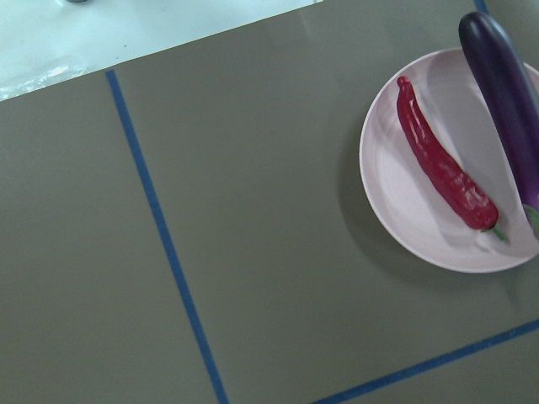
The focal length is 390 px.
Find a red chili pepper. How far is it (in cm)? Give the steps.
Location: (461, 193)
Edges: (397, 98), (487, 229)
Span in the image = sqrt((487 - 397)**2 + (229 - 98)**2) = 159 px
True span ~ 16.2 cm
Distance from the camera = focal length * true span / span in the image = 390 * 16.2 / 159 = 39.7 cm
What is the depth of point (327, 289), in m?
0.403
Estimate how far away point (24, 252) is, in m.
0.395
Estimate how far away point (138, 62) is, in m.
0.411
